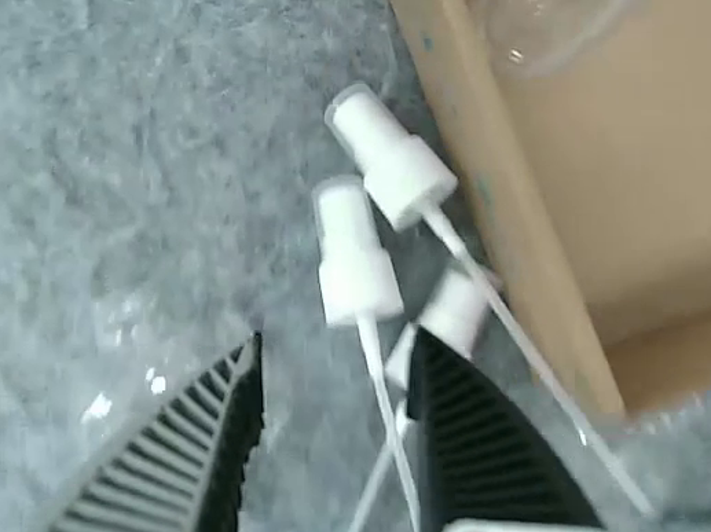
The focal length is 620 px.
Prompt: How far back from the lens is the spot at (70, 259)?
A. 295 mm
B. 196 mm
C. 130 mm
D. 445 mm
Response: B. 196 mm

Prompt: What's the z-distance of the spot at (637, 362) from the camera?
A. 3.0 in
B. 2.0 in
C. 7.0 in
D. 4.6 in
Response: C. 7.0 in

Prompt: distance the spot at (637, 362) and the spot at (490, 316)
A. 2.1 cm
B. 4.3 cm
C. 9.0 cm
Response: B. 4.3 cm

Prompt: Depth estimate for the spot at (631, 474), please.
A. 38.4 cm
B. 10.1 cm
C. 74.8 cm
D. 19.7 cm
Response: D. 19.7 cm

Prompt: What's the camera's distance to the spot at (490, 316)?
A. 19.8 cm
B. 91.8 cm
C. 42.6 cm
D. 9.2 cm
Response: A. 19.8 cm

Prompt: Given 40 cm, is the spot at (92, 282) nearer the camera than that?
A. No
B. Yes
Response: B. Yes

